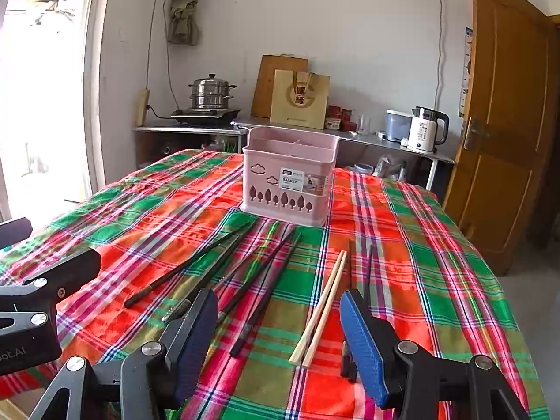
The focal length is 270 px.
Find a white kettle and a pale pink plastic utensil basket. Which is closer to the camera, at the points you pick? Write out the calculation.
White kettle: pixel (424, 122), depth ≈ 114.6 cm
Pale pink plastic utensil basket: pixel (287, 160), depth ≈ 40.5 cm
Depths: 40.5 < 114.6
Closer: pale pink plastic utensil basket
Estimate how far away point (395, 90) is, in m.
1.481
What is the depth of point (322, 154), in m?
0.430
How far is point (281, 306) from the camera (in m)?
0.277
